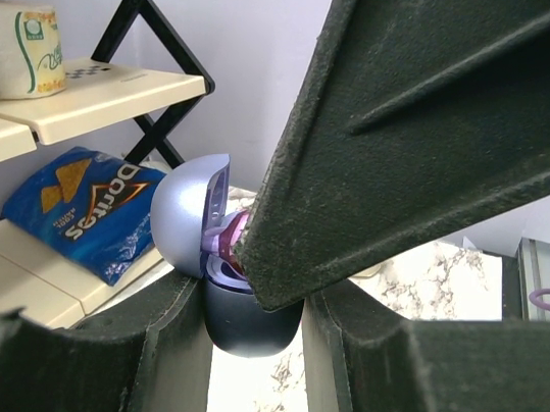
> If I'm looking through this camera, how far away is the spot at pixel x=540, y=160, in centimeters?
6 cm
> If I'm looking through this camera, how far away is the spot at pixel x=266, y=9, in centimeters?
63 cm
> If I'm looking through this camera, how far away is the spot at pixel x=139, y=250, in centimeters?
50 cm
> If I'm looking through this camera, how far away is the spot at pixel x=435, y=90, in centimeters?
6 cm
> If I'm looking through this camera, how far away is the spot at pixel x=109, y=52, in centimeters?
60 cm
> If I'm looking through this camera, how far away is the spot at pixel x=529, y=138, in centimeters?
6 cm
